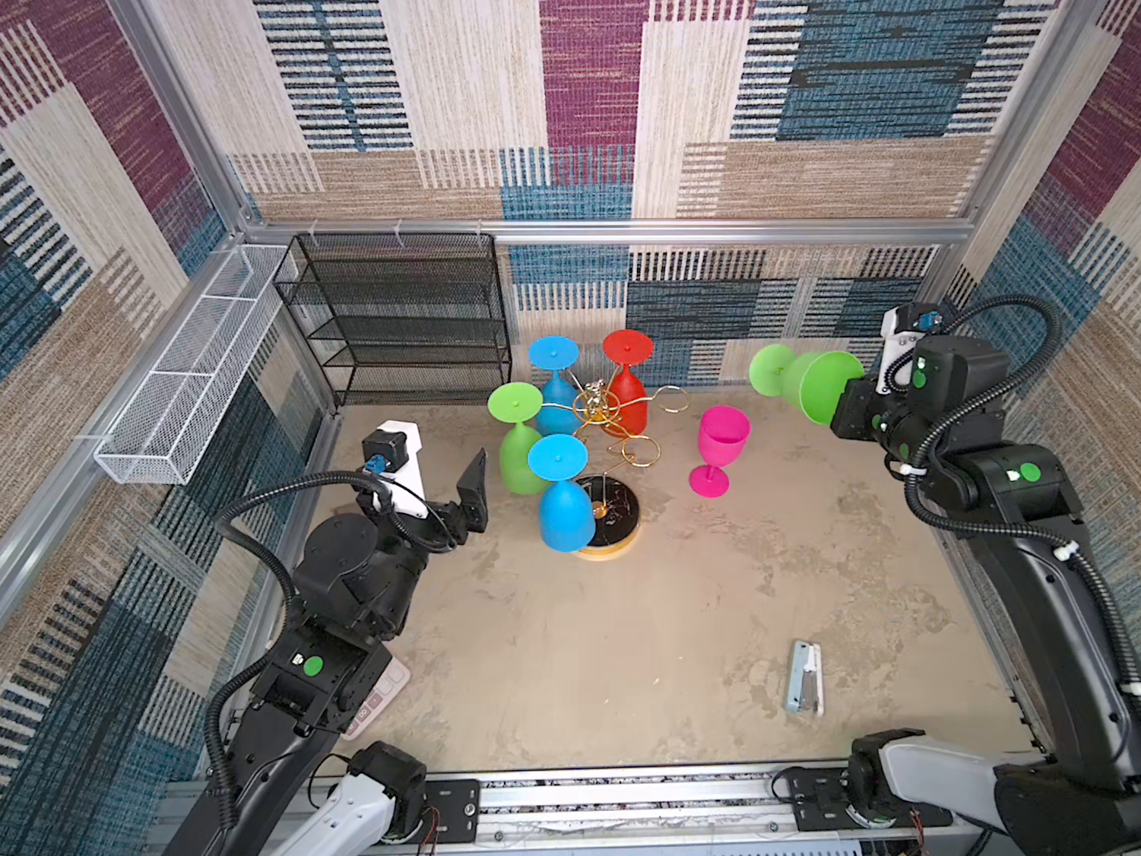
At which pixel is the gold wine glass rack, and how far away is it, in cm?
(616, 509), 101.9 cm
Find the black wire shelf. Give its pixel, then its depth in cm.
(437, 305), 110.1 cm
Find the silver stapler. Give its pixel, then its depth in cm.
(806, 661), 84.9 cm
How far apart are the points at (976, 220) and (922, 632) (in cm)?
66.7
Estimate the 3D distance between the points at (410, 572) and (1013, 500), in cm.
50.3
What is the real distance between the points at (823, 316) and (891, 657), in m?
0.636
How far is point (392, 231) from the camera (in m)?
0.930
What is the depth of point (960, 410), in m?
0.462
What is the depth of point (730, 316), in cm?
114.0
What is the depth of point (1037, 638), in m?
0.429
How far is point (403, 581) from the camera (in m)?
0.527
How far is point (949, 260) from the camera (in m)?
1.003
